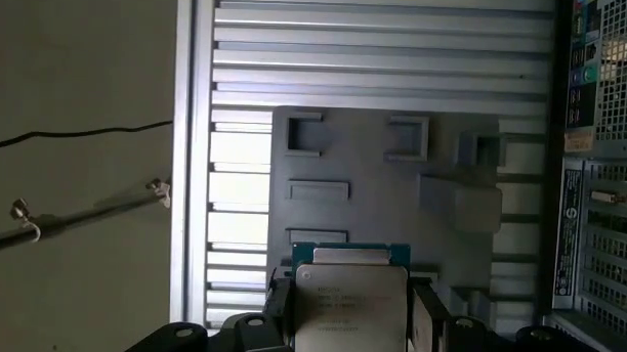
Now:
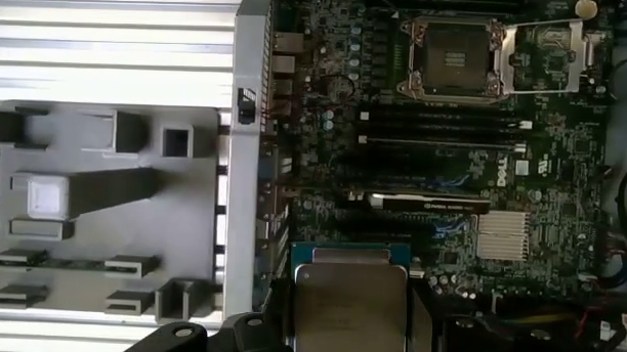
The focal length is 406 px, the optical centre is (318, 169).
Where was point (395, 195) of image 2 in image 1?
out of view
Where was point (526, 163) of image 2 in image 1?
out of view
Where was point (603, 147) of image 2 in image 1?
out of view
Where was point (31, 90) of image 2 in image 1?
[305, 96]
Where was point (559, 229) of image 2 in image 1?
out of view
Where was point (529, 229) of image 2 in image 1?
out of view
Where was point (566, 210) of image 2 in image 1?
out of view
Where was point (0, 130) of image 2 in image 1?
[293, 137]
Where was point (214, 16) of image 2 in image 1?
[497, 22]
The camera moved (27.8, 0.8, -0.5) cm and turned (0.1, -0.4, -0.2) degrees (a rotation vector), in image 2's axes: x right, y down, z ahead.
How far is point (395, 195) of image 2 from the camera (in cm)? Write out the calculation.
Match in image 1: out of view, so can't triangulate
Estimated depth ≈ 30.3 cm
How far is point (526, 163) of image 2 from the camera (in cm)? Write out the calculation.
Match in image 1: out of view, so can't triangulate
Estimated depth ≈ 37.1 cm
